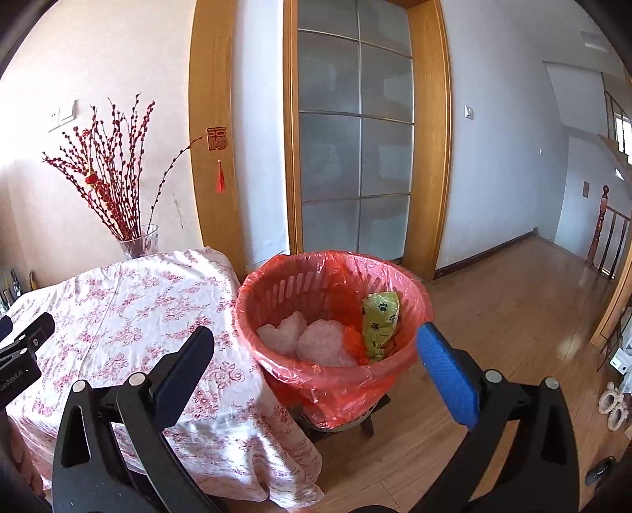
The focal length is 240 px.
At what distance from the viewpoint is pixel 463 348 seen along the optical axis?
1.041 meters

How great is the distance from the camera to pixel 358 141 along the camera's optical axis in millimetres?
1313

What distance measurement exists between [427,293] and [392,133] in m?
1.375

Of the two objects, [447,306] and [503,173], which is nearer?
[447,306]

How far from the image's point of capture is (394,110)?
4.270ft

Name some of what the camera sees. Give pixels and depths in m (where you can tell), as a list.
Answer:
- stair railing (608, 233)
- red plastic bag (316, 374): 0.220 m
- frosted glass door (355, 145)
- green paw-print packet (380, 317): 0.415 m

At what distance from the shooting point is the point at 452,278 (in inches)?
64.86

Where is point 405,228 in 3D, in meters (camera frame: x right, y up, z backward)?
(0.672, 0.209, -1.717)

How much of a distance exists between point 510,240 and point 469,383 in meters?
2.992

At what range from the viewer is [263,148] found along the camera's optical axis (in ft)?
2.792

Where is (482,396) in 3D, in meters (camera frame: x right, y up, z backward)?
(0.055, -0.046, -0.056)

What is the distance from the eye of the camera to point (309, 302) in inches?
18.36

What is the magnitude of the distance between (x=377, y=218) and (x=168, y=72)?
1.444 m

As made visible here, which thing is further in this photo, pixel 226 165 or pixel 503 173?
pixel 503 173

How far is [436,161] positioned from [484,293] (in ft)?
3.266

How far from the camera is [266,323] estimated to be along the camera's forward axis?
370 mm

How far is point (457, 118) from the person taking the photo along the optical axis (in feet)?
3.783

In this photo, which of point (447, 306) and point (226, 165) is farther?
point (447, 306)
